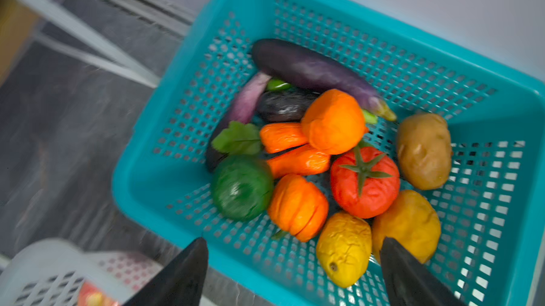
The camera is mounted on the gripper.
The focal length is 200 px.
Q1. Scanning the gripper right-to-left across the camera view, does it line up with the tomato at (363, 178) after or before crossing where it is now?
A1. before

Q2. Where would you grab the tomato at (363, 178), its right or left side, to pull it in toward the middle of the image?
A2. left

